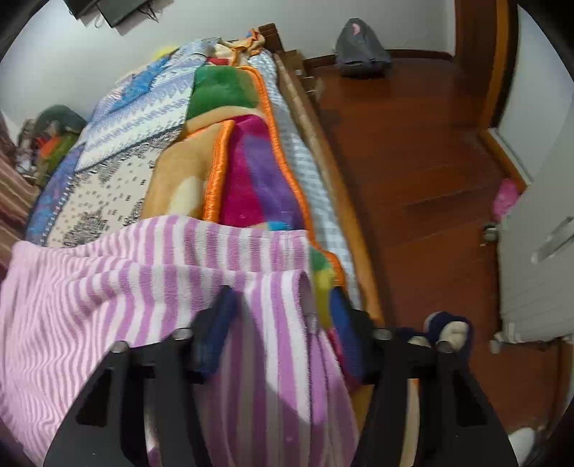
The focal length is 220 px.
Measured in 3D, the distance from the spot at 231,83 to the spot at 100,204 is 0.228 metres.
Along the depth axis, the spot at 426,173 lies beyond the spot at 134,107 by 0.386 metres.
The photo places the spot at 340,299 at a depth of 0.098 metres.
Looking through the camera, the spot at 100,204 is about 0.195 metres away.
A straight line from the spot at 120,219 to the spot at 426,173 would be 0.838 metres long.
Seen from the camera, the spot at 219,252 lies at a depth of 0.119 metres.
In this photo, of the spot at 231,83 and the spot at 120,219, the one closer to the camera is the spot at 120,219.
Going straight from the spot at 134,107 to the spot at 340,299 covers 0.382 metres.
